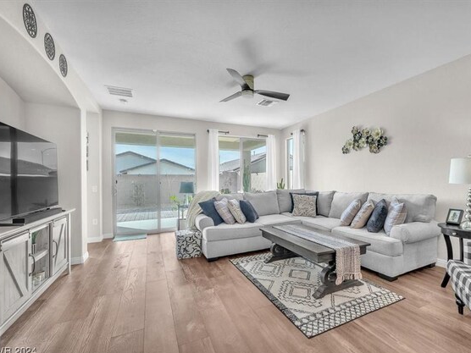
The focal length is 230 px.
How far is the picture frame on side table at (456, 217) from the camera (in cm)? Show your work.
Edges: (446, 216), (462, 216)
Actual size ≈ 19.2 cm
Size in the image = 462 − 446 = 16 px
Distance from the camera = focal length × actual size / size in the image = 230 × 19.2 / 16 = 276.0 cm
